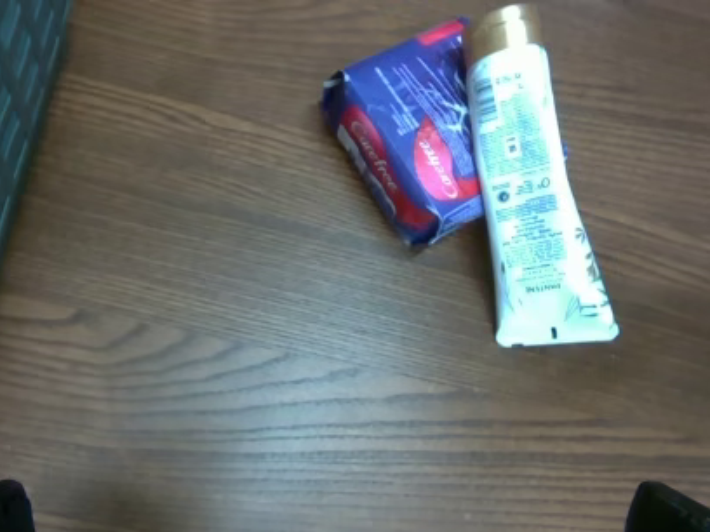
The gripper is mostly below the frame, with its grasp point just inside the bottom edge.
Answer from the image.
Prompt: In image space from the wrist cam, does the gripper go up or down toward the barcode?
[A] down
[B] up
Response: B

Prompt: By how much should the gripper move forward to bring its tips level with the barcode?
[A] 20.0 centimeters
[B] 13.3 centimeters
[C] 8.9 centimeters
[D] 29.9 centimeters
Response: D

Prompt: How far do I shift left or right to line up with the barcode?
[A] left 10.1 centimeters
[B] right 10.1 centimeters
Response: B

